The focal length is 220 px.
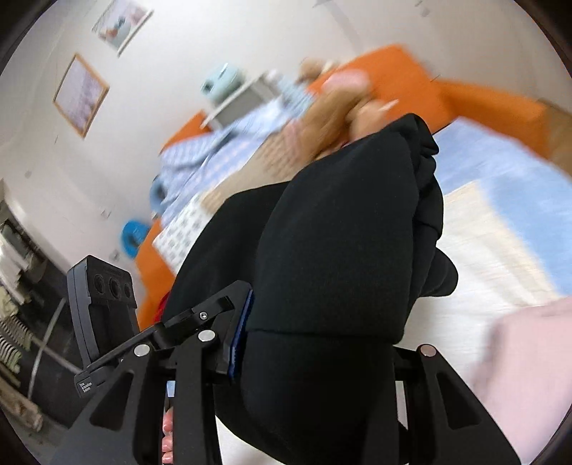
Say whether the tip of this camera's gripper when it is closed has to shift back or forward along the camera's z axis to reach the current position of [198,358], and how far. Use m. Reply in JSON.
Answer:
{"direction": "back", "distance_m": 0.065}

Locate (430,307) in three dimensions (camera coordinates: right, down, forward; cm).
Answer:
(28.2, 13.6, 35.2)

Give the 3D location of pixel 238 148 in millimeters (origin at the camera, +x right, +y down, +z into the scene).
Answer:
(-194, -356, 814)

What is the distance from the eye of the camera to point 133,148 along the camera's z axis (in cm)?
102.6

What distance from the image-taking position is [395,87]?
23.27 inches

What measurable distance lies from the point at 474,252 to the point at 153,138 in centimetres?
146.3

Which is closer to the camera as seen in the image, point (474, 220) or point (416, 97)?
point (474, 220)

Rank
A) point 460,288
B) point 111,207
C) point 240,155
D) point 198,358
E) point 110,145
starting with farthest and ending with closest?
point 111,207, point 110,145, point 240,155, point 460,288, point 198,358

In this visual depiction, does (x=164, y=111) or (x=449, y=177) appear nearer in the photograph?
(x=449, y=177)

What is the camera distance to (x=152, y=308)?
1.230 m

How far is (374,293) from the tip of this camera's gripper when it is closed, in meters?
0.068

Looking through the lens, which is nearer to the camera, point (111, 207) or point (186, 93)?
point (186, 93)

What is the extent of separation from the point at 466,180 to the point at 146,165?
1.542 m

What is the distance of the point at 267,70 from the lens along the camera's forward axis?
0.803 m

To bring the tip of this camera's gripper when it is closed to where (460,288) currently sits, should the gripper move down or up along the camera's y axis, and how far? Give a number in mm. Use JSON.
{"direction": "down", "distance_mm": 63}

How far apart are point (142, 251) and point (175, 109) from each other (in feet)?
2.856

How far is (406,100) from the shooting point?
595 millimetres

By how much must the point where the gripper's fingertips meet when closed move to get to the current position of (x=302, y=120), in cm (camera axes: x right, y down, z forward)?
(4.9, -41.9, 51.6)

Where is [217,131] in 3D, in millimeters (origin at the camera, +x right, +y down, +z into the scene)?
(-308, -474, 864)

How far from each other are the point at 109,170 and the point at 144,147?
1.294ft

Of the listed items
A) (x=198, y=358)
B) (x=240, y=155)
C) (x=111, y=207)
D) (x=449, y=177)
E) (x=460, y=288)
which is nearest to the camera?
(x=198, y=358)

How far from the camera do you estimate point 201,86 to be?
2.620 ft

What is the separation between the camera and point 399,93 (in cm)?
59.4

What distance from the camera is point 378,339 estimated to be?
0.226 ft

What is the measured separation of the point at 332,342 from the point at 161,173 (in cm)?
129.6

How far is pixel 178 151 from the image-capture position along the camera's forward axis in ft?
3.065

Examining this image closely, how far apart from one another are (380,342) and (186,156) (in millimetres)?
1085
